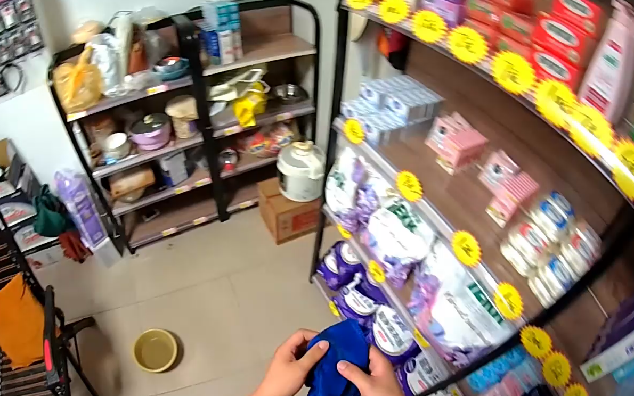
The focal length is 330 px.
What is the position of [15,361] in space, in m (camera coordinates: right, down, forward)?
(-1.366, 0.805, 0.887)

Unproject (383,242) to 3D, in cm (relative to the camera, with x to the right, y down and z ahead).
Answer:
(24.0, 15.6, 113.9)

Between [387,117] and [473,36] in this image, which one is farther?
[387,117]

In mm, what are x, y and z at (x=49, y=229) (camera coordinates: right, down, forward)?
(-1531, 191, 1418)

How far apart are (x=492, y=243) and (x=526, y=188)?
18.8cm

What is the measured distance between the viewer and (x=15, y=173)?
128.7 centimetres

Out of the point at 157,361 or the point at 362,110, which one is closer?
the point at 362,110

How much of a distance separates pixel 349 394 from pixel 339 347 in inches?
3.47

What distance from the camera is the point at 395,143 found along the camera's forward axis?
1.009m

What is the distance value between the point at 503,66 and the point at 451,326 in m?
0.741

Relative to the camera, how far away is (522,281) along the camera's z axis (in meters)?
0.678

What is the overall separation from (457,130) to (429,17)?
0.436 meters

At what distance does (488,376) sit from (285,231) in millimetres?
1462

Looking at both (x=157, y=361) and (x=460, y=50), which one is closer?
(x=460, y=50)

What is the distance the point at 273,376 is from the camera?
0.413 metres

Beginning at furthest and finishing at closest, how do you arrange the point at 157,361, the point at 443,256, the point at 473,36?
the point at 157,361 → the point at 443,256 → the point at 473,36

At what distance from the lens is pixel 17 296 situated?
3.039ft

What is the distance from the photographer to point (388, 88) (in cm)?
102.9

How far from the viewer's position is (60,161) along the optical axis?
1337 millimetres

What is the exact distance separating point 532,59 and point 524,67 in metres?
0.042

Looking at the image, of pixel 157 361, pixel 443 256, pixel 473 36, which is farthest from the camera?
pixel 157 361

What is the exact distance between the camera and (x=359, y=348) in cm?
45.9

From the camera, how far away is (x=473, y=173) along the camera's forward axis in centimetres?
91.4
